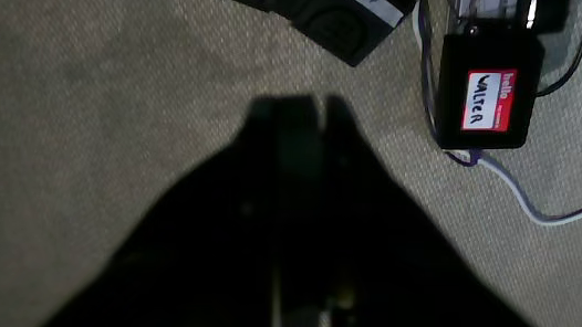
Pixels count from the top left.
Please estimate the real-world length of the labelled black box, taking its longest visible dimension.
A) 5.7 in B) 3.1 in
A)
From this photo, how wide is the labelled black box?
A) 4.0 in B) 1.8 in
A)
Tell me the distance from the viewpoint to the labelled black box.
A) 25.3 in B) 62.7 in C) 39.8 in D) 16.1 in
A)
